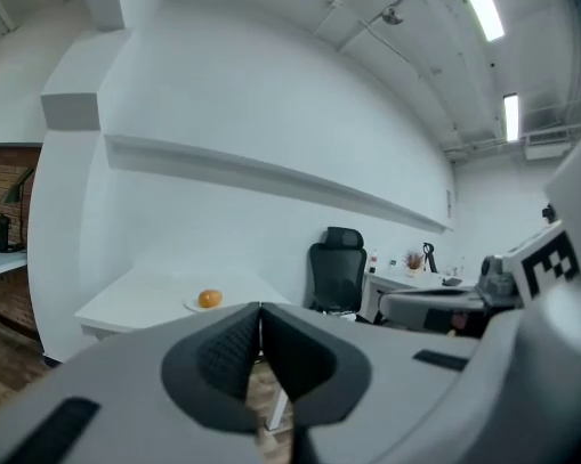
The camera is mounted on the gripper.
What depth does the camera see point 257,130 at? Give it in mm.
Roughly 907 millimetres.

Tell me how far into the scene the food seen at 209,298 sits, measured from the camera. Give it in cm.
Close to 56.8 centimetres.

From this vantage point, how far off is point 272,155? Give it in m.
The camera is 0.964 metres from point 272,155.

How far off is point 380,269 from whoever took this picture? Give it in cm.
It's roughly 184.8 centimetres from the lens.

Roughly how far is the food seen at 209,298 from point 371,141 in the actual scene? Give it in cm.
179.3 centimetres

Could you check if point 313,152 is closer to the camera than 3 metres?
yes

